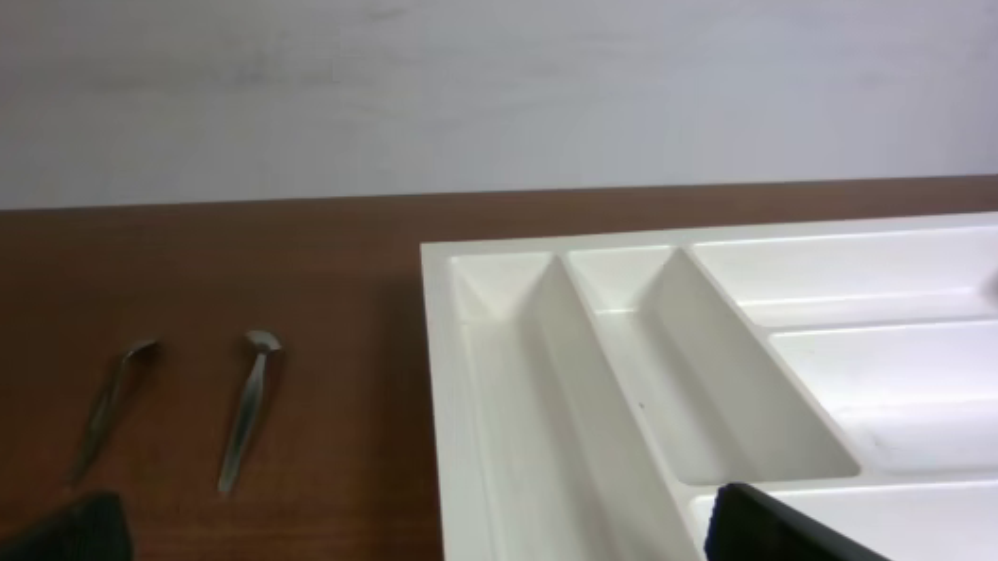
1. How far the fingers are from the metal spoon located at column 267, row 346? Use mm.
About 333 mm.
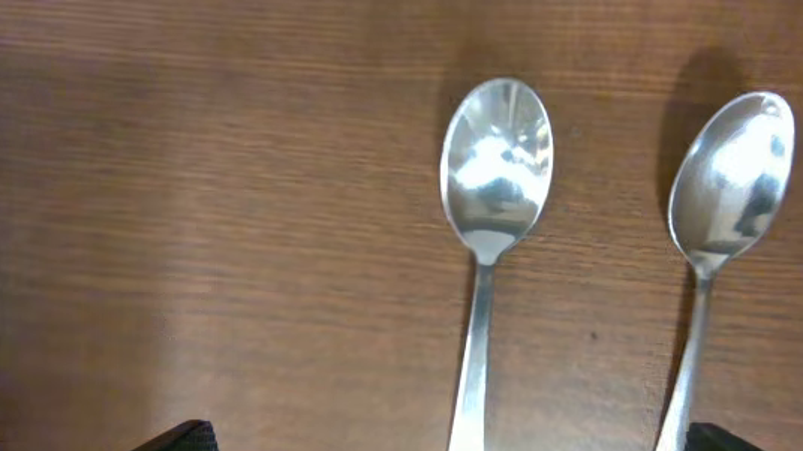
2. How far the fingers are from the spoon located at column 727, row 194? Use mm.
About 144 mm.
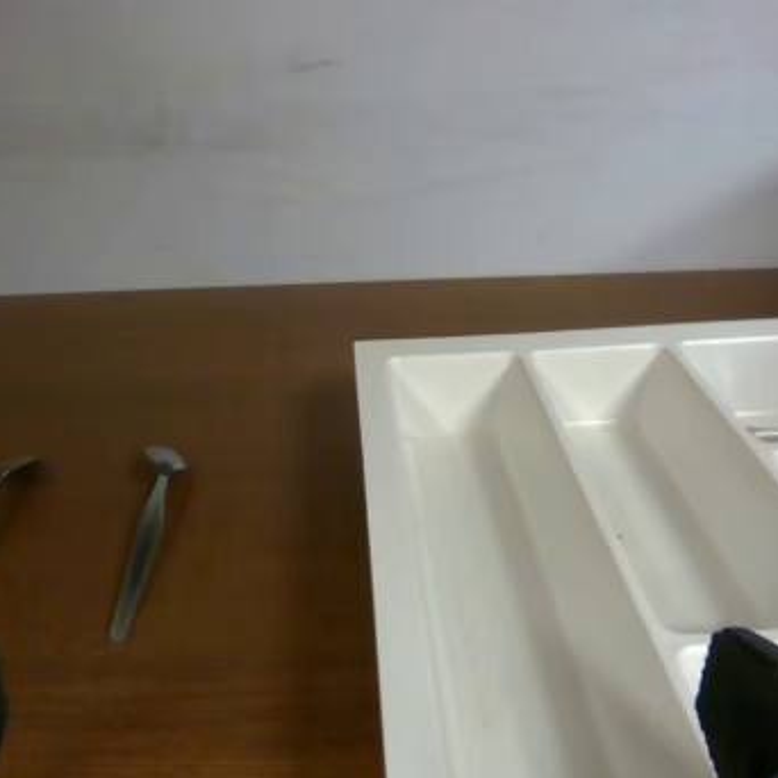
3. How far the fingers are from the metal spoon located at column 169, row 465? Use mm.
About 332 mm.
